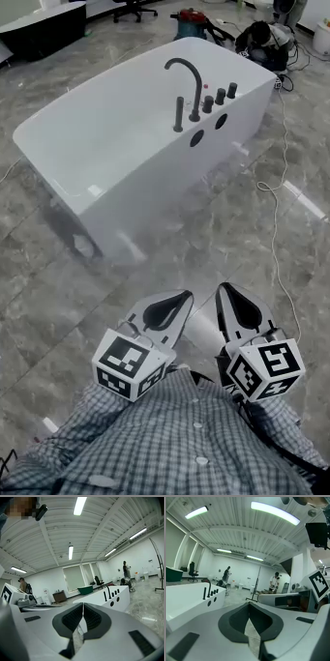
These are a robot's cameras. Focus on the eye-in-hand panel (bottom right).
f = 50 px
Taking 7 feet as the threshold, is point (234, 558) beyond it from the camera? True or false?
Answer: true
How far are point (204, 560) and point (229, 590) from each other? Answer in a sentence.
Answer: Going straight from point (204, 560) to point (229, 590) covers 11.1 feet.
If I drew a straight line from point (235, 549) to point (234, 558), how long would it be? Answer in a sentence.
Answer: As the crow flies, point (235, 549) to point (234, 558) is 5.1 feet.
